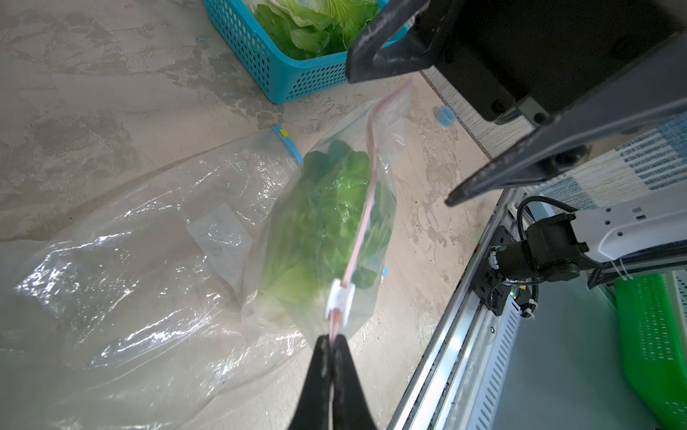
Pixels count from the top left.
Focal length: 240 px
What depth would a depth sensor at the camera report for the blue strip at x=287, y=142 in centimeters? Just the number.
37.3
How far away does the spot at x=551, y=220 sit from the point where this was shot in centimeters? Just the number.
39.0
The spot at x=511, y=404 is further than the spot at x=68, y=191 by how much in centimeters? Just the number.
13.5
How far back from the lens is the spot at x=235, y=265 in centimeters? Just the number.
27.6
Work out how far the spot at x=69, y=377 is from the camera's viewpoint. Report lengths in centimeters. Just the number.
19.3
Can you tell if the spot at x=230, y=194 is more than 50cm away from the camera?
no
Quick one: depth of the spot at x=201, y=234 in centimeters? Just the number.
27.3
Can you estimate how far the blue strip at x=287, y=142 is from the spot at x=230, y=194 in centimeters? Just the number.
12.1
